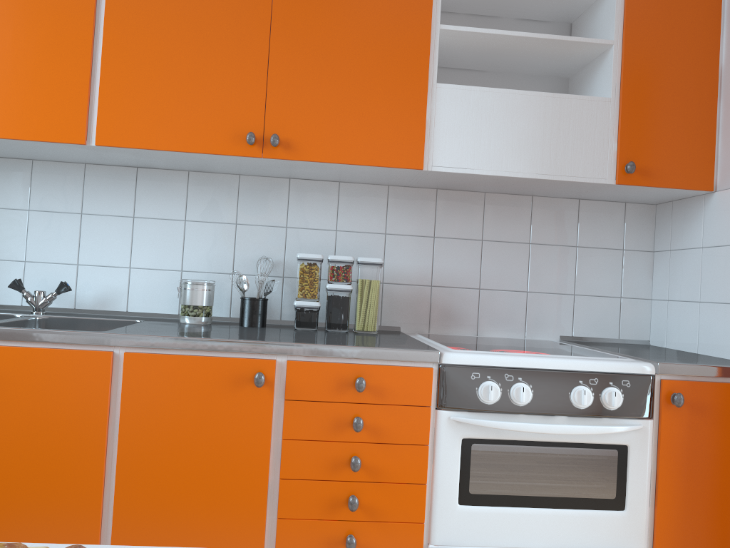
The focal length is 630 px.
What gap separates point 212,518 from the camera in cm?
166

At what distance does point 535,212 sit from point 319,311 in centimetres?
94

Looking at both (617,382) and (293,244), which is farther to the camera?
(293,244)

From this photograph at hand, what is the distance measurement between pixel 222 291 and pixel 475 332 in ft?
3.17

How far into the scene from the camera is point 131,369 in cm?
166

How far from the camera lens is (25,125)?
76.8 inches

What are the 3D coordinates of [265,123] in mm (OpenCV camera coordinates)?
(-256, -454, 2007)

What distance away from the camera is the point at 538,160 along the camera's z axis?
2085mm

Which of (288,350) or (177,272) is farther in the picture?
(177,272)

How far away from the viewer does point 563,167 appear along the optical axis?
82.3 inches

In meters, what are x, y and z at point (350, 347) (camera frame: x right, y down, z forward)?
(0.01, 0.22, 1.70)

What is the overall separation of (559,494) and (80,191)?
1.89 meters

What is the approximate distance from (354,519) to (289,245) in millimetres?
1036

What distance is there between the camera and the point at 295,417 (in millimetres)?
1684

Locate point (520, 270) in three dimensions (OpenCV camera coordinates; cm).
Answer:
(67, 1, 243)

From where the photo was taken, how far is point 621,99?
6.88 ft

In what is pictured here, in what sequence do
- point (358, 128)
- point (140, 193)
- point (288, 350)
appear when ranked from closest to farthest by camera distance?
point (288, 350), point (358, 128), point (140, 193)

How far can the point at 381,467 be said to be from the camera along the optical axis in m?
1.70

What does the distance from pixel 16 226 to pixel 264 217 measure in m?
0.90

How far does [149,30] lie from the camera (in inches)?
78.2

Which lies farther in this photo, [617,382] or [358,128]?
[358,128]

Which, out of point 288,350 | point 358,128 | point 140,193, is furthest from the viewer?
point 140,193

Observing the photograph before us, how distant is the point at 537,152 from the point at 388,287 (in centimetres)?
72
